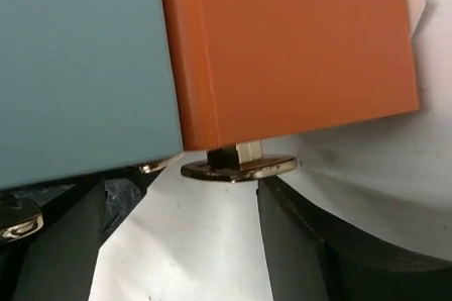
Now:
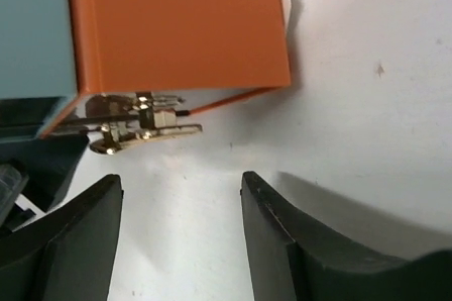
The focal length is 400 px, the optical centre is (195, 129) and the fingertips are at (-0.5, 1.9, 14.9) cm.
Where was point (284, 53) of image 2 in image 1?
[412, 72]
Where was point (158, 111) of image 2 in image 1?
[243, 142]
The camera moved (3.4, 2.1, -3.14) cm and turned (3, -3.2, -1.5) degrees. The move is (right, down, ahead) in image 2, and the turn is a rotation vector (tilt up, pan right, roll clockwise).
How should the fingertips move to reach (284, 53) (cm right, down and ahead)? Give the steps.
Match in image 1: (412, 72)
Lens distortion: small
Without the rotation = (412, 72) rotated by (-3, 3.2, 1.5) degrees = (442, 98)
Parallax in x = 442 − 284 = 158 px
Pixels from centre = 442 − 195 = 247 px
Depth = (focal length × move right − pixels from centre × move ahead) ÷ parallax = (400 × 3.4 − 247 × (-3.14)) ÷ 158 = (1360 − (-775.58)) ÷ 158 = 2135.58 ÷ 158 = 13.5 cm
Right of the camera = (x − centre x) × depth ÷ focal length = (284 − 195) × 13.5 ÷ 400 = 3.0 cm
Down from the camera = (y − centre y) × depth ÷ focal length = (53 − 129) × 13.5 ÷ 400 = -2.6 cm
Offset = (right, down, depth) − fingertips = (3.0, -2.6, 13.5) − (-0.5, 1.9, 14.9) = (3.5, -4.5, -1.4) cm
Would closing now pinch that exact spot? no
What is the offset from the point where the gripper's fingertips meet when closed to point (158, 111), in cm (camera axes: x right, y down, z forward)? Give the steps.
Match in image 1: (243, 142)
Lens distortion: small
Without the rotation = (243, 142) rotated by (-3, 3.2, 1.5) degrees = (265, 165)
Parallax in x = 265 − 158 = 107 px
Pixels from centre = 265 − 195 = 70 px
Depth = (focal length × move right − pixels from centre × move ahead) ÷ parallax = (400 × 3.4 − 70 × (-3.14)) ÷ 107 = (1360 − (-219.8)) ÷ 107 = 1579.8 ÷ 107 = 14.8 cm
Right of the camera = (x − centre x) × depth ÷ focal length = (158 − 195) × 14.8 ÷ 400 = -1.4 cm
Down from the camera = (y − centre y) × depth ÷ focal length = (111 − 129) × 14.8 ÷ 400 = -0.7 cm
Offset = (right, down, depth) − fingertips = (-1.4, -0.7, 14.8) − (-0.5, 1.9, 14.9) = (-0.9, -2.6, -0.1) cm
Would closing now pinch that exact spot? no
